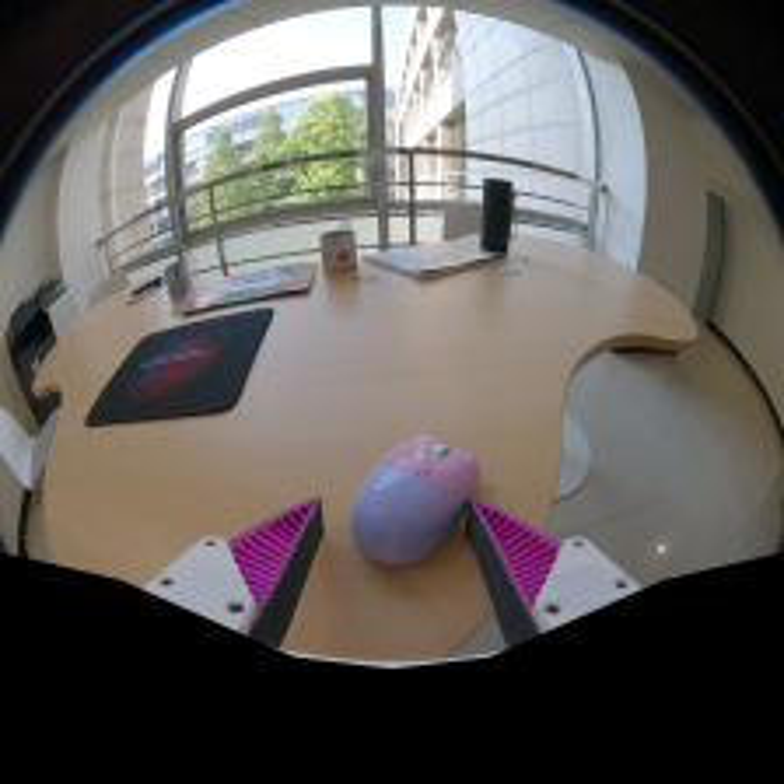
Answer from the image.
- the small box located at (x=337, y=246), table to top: 8.2 cm
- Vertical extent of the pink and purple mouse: 4.1 cm
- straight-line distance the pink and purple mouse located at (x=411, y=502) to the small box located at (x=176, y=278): 76.9 cm
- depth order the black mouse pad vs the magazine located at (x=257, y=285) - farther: the magazine
